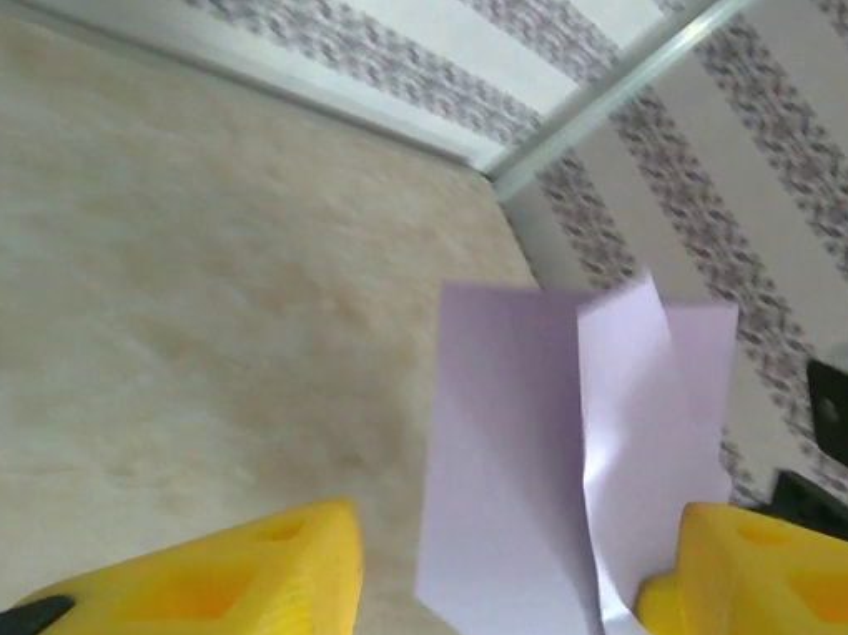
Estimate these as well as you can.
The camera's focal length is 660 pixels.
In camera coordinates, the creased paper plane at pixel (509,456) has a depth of 19.8 centimetres.
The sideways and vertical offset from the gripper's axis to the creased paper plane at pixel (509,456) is 0.3 centimetres left and 5.9 centimetres down.
